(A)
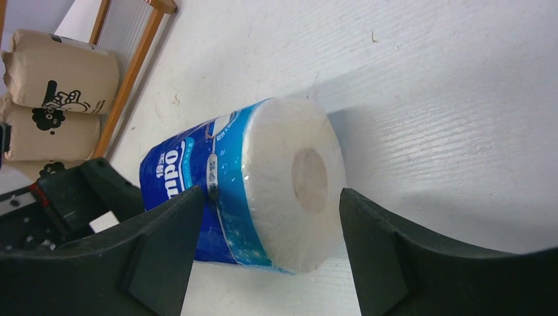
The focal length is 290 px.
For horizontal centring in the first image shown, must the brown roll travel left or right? right
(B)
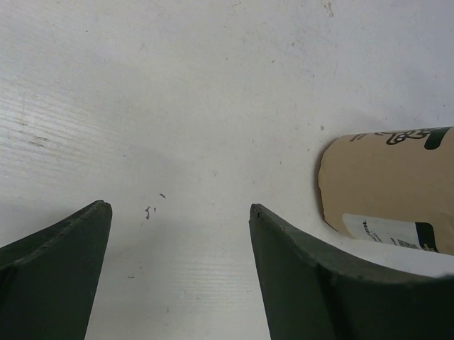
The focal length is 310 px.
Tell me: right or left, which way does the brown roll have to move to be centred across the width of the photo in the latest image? left
